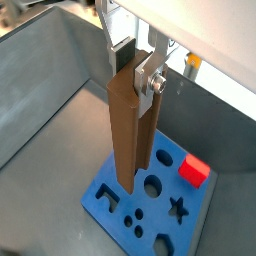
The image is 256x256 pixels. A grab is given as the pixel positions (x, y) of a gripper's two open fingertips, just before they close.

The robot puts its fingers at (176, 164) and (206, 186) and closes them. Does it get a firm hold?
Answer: Yes

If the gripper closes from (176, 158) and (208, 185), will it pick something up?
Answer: Yes

